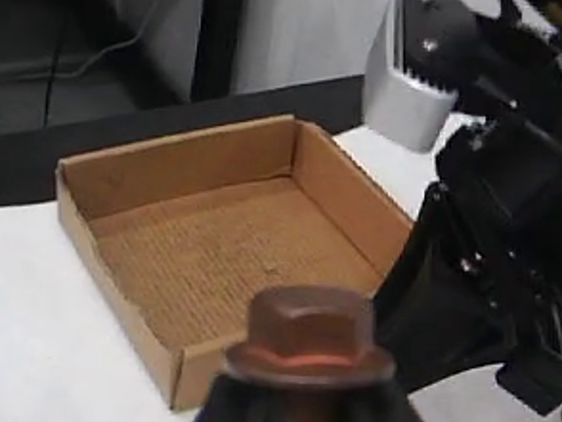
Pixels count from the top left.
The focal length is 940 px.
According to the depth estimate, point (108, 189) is 52.6cm from the camera.
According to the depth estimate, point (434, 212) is 34.4cm from the camera.
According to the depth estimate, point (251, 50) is 155.0cm from the camera.
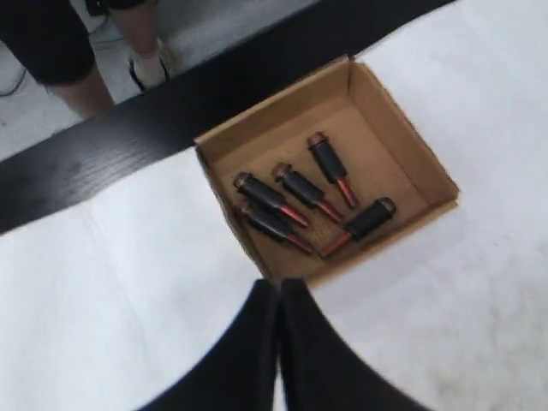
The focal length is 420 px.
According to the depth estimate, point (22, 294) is 34.5cm from the camera.
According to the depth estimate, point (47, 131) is 119.6cm from the camera.
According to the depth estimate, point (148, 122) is 39.2cm from the camera.
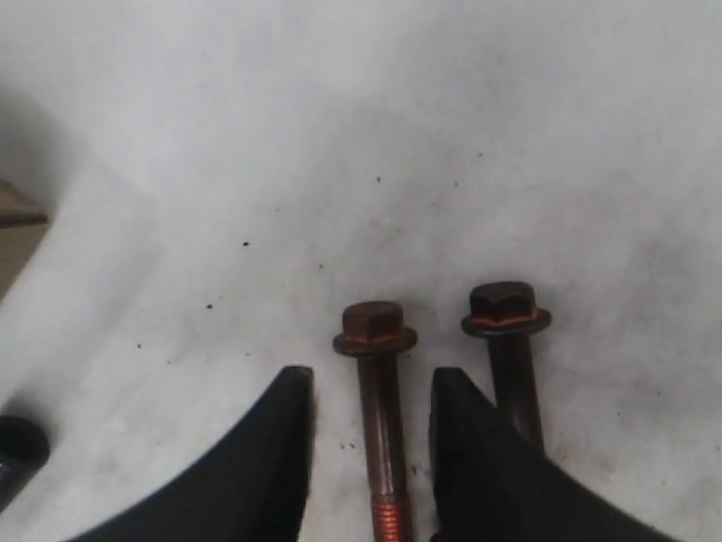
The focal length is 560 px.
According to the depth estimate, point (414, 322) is 14.2cm from the camera.
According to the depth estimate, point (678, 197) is 13.5cm from the camera.
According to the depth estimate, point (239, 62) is 14.0cm from the camera.
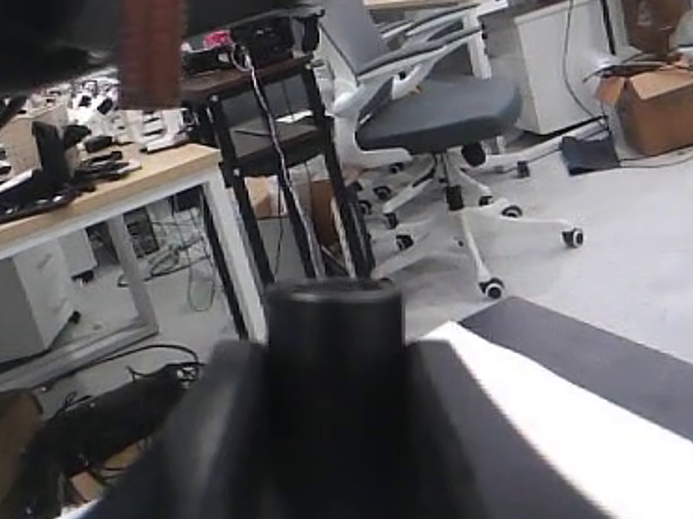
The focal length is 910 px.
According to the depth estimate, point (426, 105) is 265.3cm from the camera.
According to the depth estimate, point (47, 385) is 271.6cm from the camera.
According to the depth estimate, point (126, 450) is 191.3cm from the camera.
